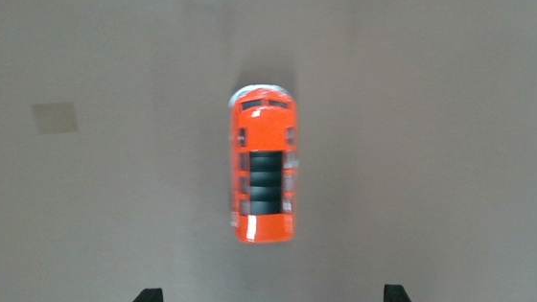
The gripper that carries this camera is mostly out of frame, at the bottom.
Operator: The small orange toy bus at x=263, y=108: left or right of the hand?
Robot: Left.
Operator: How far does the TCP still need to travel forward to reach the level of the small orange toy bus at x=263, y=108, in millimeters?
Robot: 116mm.
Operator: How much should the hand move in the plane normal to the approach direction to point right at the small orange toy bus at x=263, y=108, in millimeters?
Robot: 16mm left and 85mm up.
